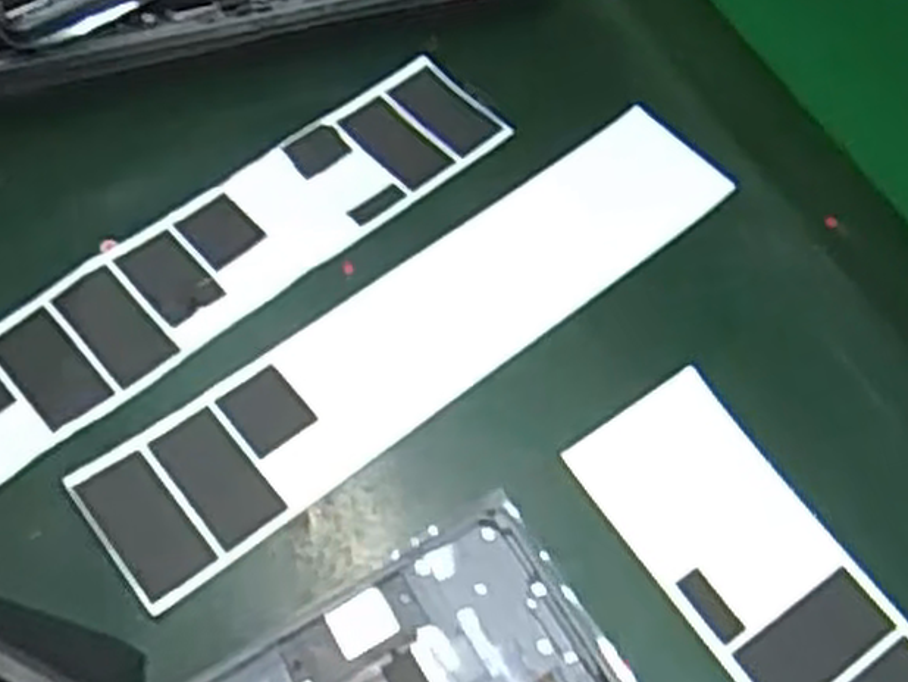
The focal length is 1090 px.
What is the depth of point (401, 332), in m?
0.407
